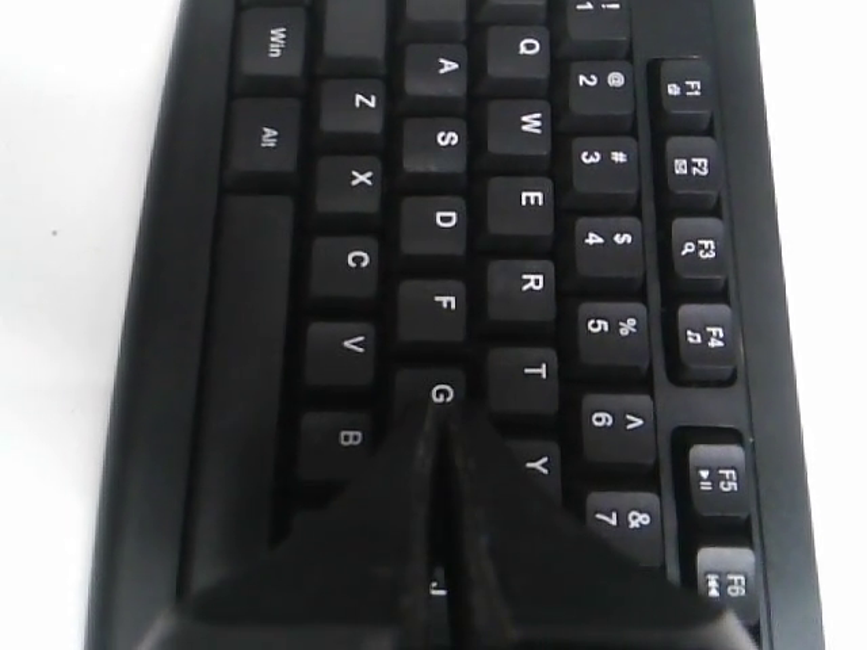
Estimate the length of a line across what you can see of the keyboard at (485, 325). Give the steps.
True size ≈ 14.4 cm
Opposite edges: (126, 325), (787, 325)
Size in pixels = 787 - 126 = 661 px
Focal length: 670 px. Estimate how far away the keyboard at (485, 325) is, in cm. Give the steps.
Distance from the camera = focal length × true size / size in pixels = 670 × 14.4 / 661 = 14.6 cm
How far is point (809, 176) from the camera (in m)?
0.170
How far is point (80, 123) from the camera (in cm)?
17.3
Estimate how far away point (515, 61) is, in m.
0.155
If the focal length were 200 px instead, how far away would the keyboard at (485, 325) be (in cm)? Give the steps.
Distance from the camera = focal length × true size / size in pixels = 200 × 14.4 / 661 = 4.4 cm
